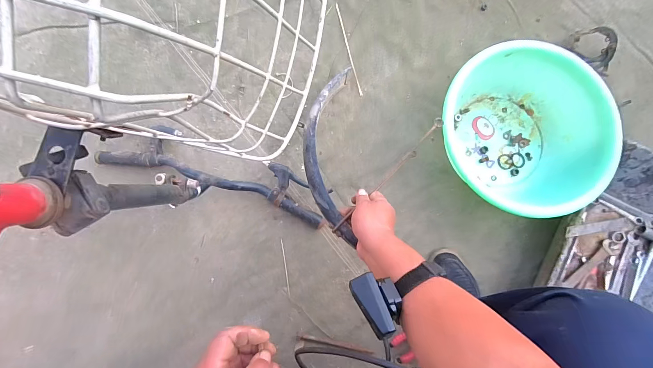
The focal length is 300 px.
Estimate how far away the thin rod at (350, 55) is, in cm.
71.9
